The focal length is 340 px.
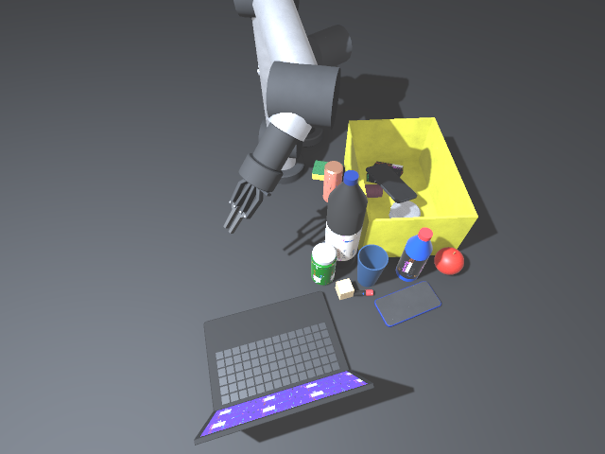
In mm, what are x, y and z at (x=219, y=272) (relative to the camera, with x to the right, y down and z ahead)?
(-223, 124, 921)

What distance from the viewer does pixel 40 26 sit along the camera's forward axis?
1789 mm

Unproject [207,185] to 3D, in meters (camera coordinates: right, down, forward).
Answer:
(-0.309, -0.134, 1.109)

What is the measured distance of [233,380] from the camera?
2.458ft

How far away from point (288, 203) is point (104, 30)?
1.52 m

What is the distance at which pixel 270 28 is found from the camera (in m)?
0.64

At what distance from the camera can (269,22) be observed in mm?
638

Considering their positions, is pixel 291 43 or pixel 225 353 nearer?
pixel 291 43

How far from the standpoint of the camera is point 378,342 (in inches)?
31.76

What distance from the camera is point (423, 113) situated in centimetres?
132.1

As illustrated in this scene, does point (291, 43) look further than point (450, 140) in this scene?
No

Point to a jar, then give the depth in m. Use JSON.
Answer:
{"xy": [323, 263], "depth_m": 0.804}

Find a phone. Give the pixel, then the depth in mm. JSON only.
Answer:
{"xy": [391, 183], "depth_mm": 983}

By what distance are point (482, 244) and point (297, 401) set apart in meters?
0.68

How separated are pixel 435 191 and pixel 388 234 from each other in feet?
0.95

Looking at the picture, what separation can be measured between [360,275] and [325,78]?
1.573 ft

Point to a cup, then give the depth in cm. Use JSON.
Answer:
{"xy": [372, 261], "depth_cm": 88.2}

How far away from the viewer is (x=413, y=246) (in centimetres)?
79.6

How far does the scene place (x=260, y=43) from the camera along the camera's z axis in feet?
2.53

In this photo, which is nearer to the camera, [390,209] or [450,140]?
[390,209]
